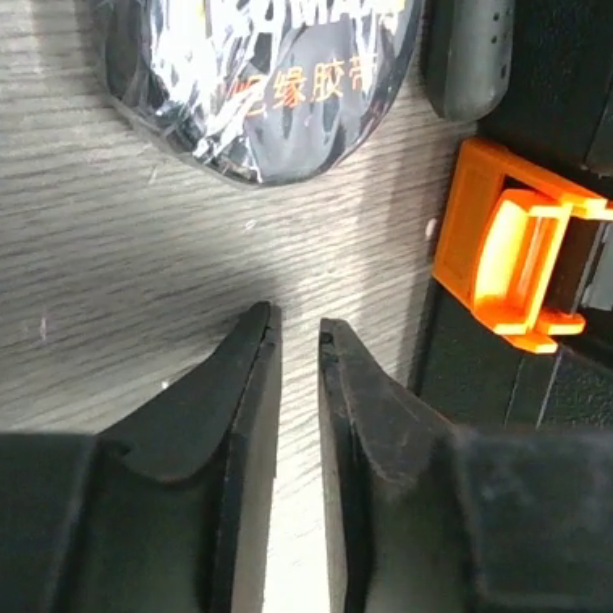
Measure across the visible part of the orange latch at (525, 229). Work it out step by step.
Physical span ~ 3.7 cm
Endpoints: (491, 330), (545, 171)
Span in the image = sqrt((545 - 491)**2 + (330 - 171)**2) = 168 px
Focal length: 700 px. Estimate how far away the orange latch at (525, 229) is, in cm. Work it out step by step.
Depth = focal length * physical span / span in the image = 700 * 3.7 / 168 = 15.4 cm
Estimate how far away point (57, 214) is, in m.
0.11
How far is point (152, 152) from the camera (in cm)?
11.8
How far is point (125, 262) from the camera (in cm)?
12.3
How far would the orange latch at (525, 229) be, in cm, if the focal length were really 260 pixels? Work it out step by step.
Depth = focal length * physical span / span in the image = 260 * 3.7 / 168 = 5.7 cm
